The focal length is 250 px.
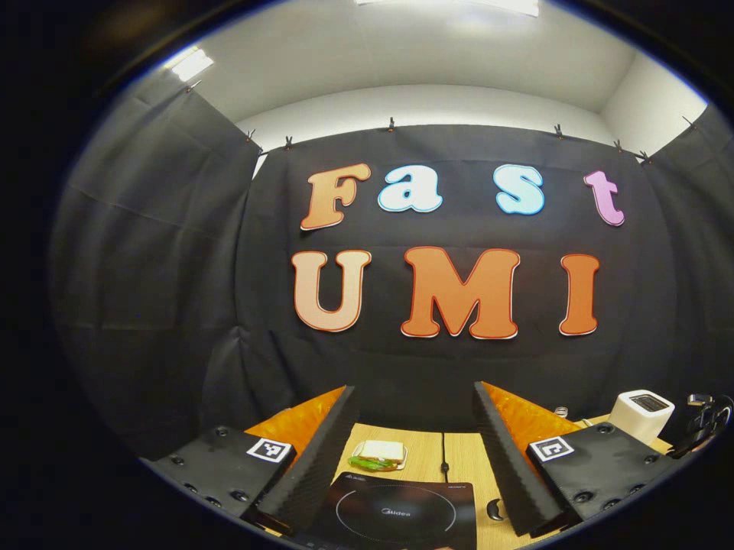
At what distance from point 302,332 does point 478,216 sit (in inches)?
29.68

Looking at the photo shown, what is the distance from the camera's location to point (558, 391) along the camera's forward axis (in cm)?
49.8

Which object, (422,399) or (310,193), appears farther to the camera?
(310,193)

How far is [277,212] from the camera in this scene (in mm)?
968

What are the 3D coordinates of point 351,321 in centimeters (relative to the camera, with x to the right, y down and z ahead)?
(-5.4, 17.2, 79.1)

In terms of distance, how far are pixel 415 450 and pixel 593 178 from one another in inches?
46.12

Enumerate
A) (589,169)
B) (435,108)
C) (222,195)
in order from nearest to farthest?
(589,169)
(222,195)
(435,108)

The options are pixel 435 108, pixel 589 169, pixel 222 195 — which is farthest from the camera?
pixel 435 108

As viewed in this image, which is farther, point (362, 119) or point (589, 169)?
point (362, 119)

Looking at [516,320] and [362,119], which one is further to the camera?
[362,119]

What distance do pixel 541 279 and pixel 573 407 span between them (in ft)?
1.677

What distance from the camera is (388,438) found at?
0.580 meters

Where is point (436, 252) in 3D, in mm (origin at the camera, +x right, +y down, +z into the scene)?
(208, -77, 707)

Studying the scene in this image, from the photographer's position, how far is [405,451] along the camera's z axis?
1.621 ft

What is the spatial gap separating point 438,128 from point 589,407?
1.308 metres

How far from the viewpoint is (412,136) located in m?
0.826

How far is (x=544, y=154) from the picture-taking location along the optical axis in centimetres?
61.1

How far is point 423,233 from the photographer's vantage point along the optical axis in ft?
2.415

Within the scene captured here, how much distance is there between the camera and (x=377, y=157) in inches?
33.67

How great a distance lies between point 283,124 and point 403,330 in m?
2.357

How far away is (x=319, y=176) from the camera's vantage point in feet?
3.053

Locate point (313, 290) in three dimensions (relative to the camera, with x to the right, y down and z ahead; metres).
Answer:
(-0.193, 0.062, 0.852)

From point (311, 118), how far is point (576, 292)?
235.0cm
